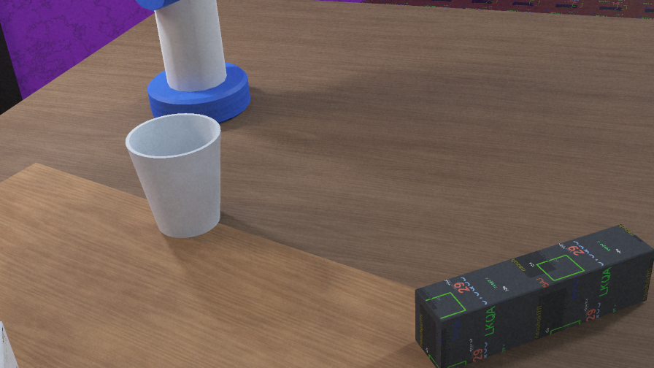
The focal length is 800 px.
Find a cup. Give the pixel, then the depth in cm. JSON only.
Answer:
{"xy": [181, 177], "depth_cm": 66.0}

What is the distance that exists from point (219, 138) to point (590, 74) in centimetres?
49.1

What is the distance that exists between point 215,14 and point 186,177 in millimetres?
274

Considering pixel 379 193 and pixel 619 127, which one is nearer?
pixel 379 193

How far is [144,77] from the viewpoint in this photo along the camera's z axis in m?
1.020

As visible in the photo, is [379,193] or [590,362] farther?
[379,193]

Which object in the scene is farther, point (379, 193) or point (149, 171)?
point (379, 193)

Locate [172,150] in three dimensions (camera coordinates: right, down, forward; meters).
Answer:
(-0.140, -0.030, 0.724)

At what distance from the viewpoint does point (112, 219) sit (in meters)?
0.735

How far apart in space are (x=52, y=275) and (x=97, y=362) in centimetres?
12.4

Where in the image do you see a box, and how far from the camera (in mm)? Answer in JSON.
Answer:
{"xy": [531, 296], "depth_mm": 541}

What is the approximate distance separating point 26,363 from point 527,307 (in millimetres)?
360

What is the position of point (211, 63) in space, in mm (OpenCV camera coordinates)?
(-128, -133, 879)

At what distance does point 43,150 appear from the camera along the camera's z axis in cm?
86.4

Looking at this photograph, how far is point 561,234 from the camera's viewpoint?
2.208ft

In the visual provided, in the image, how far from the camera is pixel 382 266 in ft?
2.136

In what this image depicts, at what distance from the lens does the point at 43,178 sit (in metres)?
0.809

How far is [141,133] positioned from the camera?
2.296ft

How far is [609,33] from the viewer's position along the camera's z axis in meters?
1.047
